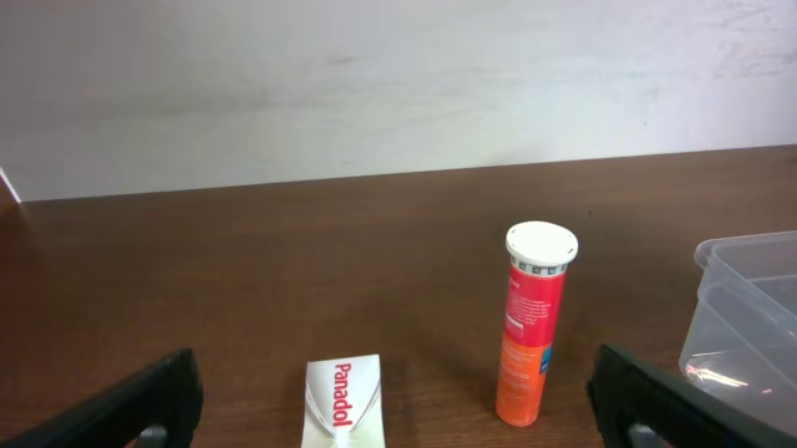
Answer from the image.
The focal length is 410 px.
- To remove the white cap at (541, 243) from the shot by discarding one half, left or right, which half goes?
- right
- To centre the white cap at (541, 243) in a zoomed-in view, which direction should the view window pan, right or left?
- right
